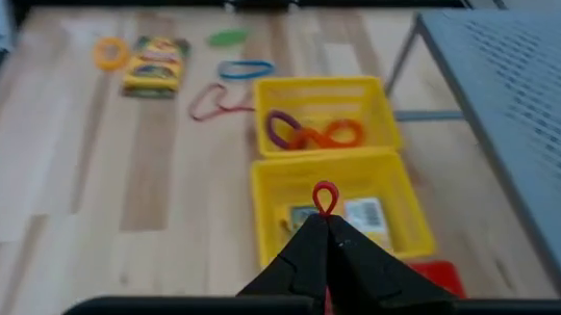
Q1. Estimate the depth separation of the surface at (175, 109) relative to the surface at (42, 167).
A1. About 2.4 inches.

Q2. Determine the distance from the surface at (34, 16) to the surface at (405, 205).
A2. About 23.8 inches.

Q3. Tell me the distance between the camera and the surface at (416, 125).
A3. About 17.8 inches.

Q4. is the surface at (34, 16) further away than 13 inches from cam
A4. Yes.

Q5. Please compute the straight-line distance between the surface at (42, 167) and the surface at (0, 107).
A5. About 4.7 inches.

